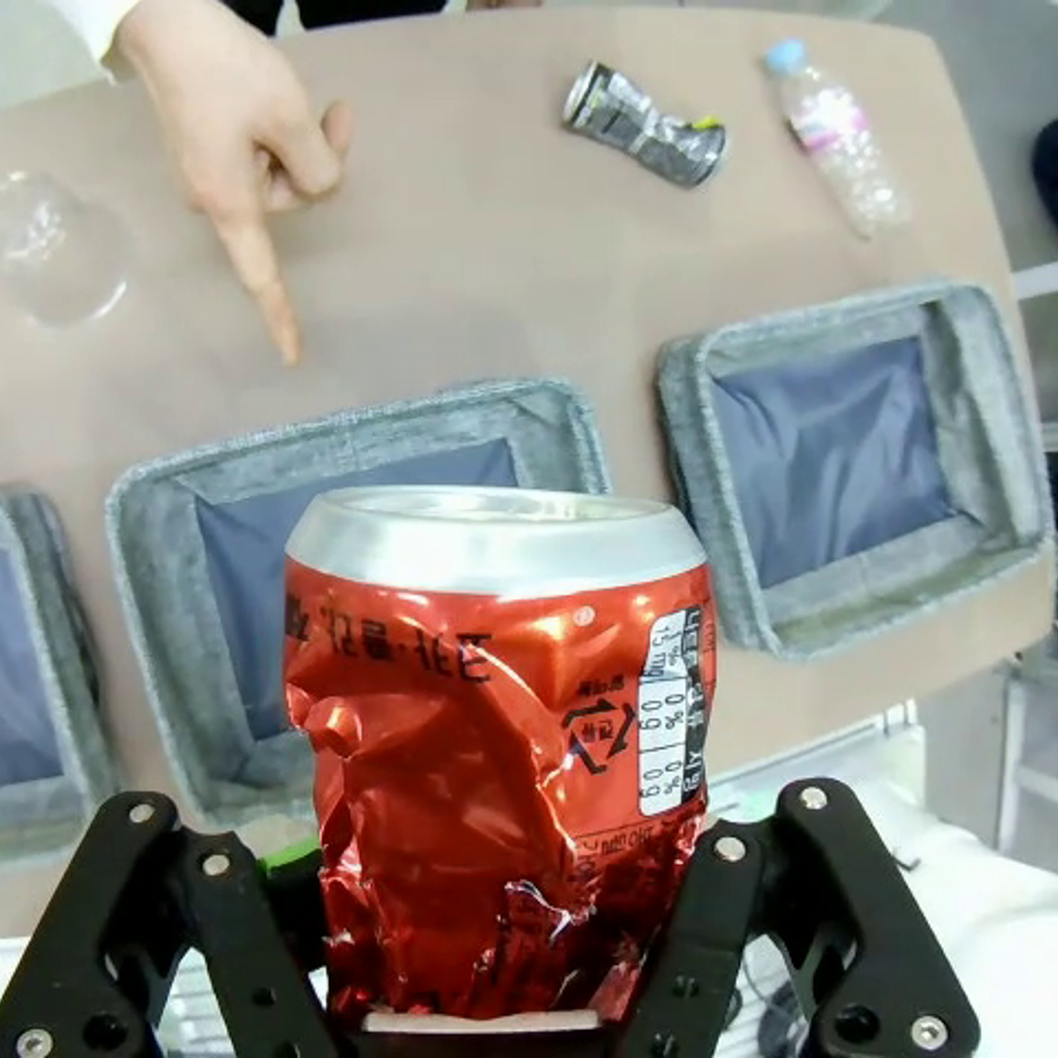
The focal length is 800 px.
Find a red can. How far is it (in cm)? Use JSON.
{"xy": [492, 730], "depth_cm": 9.2}
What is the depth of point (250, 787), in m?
0.49
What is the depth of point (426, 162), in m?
0.51
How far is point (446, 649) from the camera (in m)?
0.09
